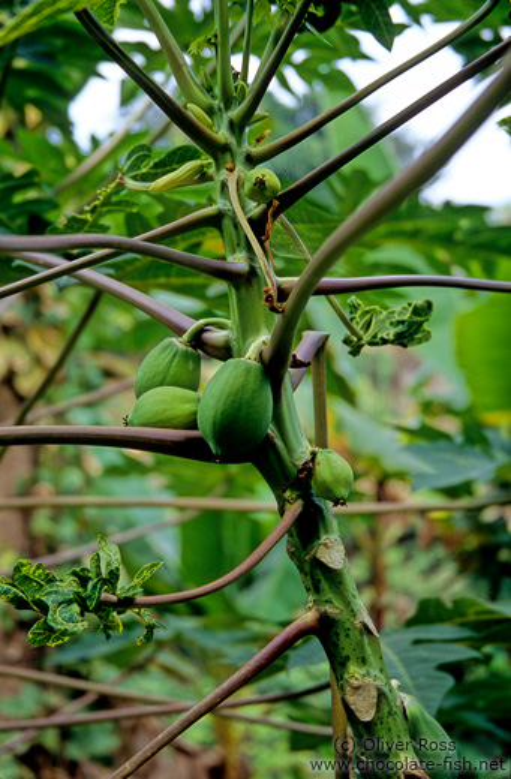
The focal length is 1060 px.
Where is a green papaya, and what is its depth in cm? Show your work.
Pixel: (236, 408)
Opposite edges: (224, 453), (248, 360)
Apparent size = √((248 - 224)² + (453 - 360)²) = 96 px
Actual size ≈ 10.5 cm
Distance = focal length × actual size / apparent size = 1060 × 10.5 / 96 = 115.9 cm
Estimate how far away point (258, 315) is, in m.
1.262
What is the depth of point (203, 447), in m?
1.205
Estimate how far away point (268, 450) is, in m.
1.239
